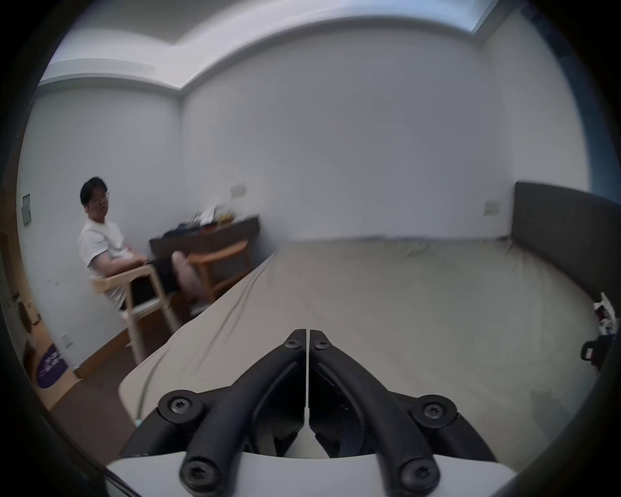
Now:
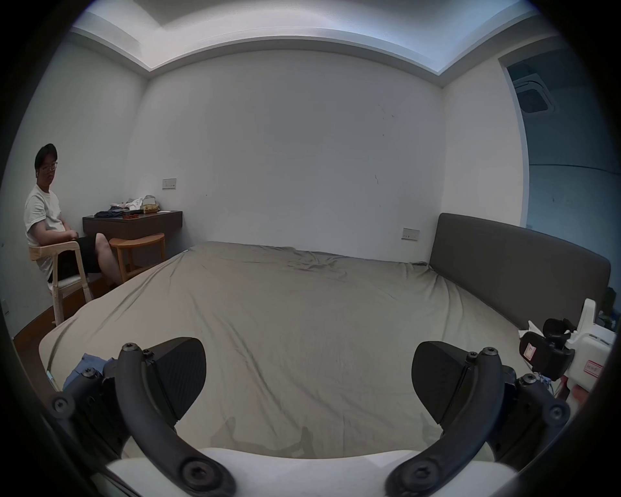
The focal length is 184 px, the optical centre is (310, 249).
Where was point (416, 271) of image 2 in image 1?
[503, 247]
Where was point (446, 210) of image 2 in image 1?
[520, 178]
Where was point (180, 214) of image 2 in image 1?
[256, 218]
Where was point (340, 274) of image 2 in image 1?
[439, 259]
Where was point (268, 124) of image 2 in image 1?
[330, 114]
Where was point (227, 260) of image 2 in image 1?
[323, 259]
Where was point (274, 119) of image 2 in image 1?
[335, 107]
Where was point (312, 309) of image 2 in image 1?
[432, 299]
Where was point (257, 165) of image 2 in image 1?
[330, 157]
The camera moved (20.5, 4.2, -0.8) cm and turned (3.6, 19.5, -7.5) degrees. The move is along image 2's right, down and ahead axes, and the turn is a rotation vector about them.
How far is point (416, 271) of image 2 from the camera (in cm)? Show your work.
In image 1: (503, 247)
Lens distortion: too large to triangulate
Depth by eye ~ 127.3 cm
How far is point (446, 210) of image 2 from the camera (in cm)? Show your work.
In image 1: (520, 178)
Lens distortion: too large to triangulate
Depth by eye ~ 130.6 cm
